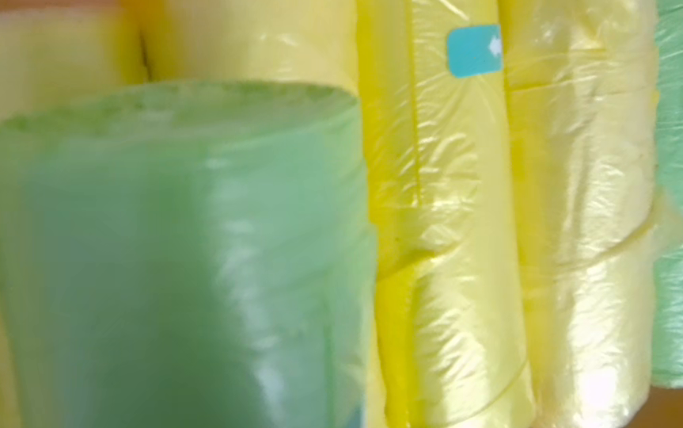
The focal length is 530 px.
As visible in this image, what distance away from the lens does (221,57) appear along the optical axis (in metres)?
0.093

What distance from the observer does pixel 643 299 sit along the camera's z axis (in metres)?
0.166

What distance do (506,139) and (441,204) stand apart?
2.5 cm

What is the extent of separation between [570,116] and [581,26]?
20mm

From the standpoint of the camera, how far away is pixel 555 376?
0.160 meters

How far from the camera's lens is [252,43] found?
3.73 inches

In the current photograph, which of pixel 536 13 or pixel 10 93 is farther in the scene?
pixel 536 13

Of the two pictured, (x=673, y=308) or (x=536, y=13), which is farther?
(x=673, y=308)

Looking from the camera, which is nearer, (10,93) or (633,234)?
(10,93)

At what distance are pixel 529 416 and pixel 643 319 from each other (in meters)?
0.042

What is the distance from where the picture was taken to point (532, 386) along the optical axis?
0.526 ft

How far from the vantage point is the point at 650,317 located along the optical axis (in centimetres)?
17.3

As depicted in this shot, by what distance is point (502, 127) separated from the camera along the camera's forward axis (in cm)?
13.5

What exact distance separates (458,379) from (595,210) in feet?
0.178

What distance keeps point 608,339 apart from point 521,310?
2.8 cm

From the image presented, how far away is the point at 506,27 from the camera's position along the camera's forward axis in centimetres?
13.6

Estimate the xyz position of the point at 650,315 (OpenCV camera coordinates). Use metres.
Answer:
(0.084, 0.026, 0.173)

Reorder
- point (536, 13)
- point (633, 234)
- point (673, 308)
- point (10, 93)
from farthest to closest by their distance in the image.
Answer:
point (673, 308)
point (633, 234)
point (536, 13)
point (10, 93)

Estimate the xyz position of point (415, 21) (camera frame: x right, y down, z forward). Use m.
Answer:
(0.015, -0.039, 0.117)

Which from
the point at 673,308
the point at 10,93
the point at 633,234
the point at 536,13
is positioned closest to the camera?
the point at 10,93

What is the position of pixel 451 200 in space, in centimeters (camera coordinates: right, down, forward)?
(2.3, -0.3, 12.8)

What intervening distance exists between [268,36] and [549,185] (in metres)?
0.085

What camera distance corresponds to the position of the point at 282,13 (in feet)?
0.315
